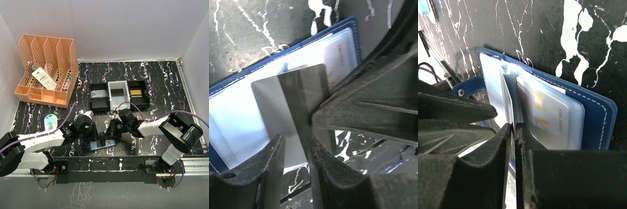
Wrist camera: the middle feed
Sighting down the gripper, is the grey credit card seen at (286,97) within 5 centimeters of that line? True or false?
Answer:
True.
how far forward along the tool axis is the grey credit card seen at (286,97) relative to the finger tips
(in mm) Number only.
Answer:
25
